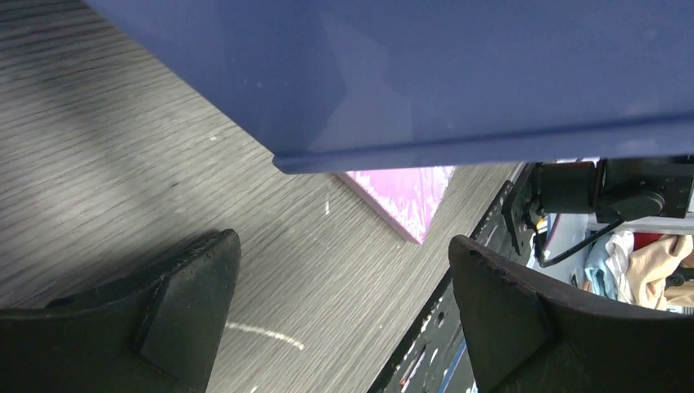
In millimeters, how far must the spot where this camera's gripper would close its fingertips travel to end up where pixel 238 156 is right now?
57

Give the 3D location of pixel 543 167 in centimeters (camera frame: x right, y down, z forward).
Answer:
(24.3, -3.9, 43.5)

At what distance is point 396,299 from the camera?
23.8cm

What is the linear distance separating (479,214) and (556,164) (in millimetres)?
162

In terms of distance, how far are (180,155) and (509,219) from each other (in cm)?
34.5

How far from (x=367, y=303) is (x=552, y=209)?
12.51 inches

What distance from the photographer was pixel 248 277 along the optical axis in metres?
0.157

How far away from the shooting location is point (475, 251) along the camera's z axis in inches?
4.69

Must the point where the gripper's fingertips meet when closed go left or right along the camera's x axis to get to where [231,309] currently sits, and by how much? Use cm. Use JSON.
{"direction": "left", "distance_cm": 4.7}

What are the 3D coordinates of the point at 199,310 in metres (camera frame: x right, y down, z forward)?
(-0.046, 0.035, 0.109)

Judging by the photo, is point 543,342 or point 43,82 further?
point 43,82

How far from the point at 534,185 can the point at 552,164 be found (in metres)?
0.036

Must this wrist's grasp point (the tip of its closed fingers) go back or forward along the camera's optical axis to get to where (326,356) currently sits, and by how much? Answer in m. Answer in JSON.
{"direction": "forward", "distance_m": 0.042}

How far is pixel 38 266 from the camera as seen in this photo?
0.105 meters

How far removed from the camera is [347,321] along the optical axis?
0.203m

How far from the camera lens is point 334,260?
0.196 metres

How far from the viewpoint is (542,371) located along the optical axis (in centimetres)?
7.8

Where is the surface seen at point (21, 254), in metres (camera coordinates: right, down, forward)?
(-0.095, 0.016, 0.102)

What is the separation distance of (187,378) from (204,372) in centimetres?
1.3

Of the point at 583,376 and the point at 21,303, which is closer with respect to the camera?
the point at 583,376

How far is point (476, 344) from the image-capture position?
11.6cm

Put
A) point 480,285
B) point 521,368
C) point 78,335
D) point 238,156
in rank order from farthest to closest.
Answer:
1. point 238,156
2. point 480,285
3. point 521,368
4. point 78,335

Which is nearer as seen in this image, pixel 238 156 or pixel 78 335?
pixel 78 335

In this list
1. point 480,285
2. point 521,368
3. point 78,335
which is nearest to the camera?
point 78,335

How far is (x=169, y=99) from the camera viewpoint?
0.435 ft

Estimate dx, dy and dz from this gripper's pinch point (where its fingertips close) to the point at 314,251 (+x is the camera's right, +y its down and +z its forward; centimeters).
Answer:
(-1.4, 1.0, 3.6)

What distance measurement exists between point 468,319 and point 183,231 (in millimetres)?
111
